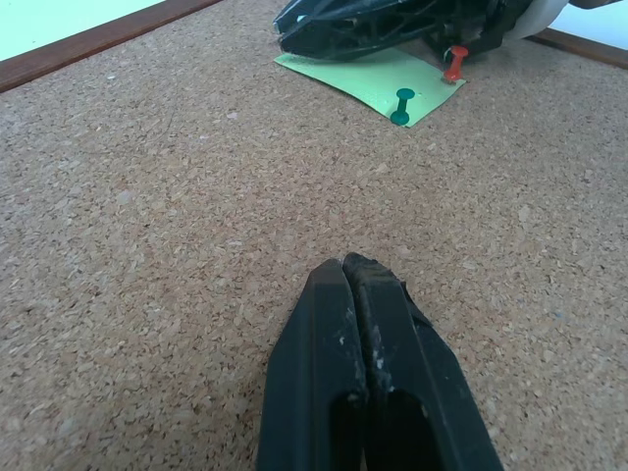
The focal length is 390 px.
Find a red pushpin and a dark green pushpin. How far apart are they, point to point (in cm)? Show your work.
Red pushpin: at (453, 62), depth ≈ 17.3 cm
Dark green pushpin: at (402, 106), depth ≈ 15.3 cm
Difference across the image ≈ 3.9 cm
Depth difference = 17.3 - 15.3 = 2.0 cm
Distance = sqrt(difference across the image^2 + depth difference^2) = sqrt(3.9^2 + 2.0^2) = 4.4 cm
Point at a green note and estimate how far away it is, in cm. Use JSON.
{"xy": [378, 84], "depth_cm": 17.0}
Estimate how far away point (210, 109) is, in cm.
15.1
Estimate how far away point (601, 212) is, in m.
0.132
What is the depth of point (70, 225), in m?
0.111
